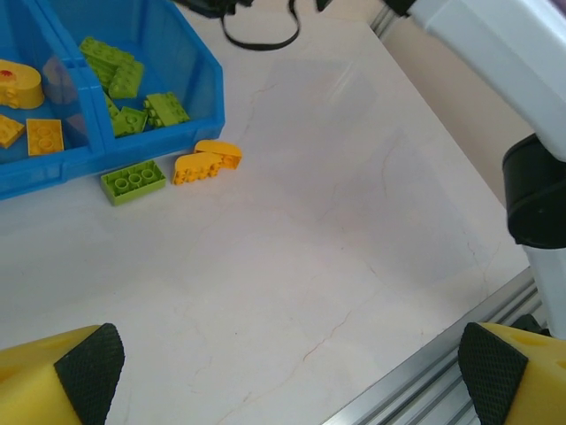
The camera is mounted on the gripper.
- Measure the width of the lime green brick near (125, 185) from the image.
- 1.4 inches.
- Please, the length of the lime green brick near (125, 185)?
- 2.6 inches.
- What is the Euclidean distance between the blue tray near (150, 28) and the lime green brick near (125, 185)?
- 9.6 inches.
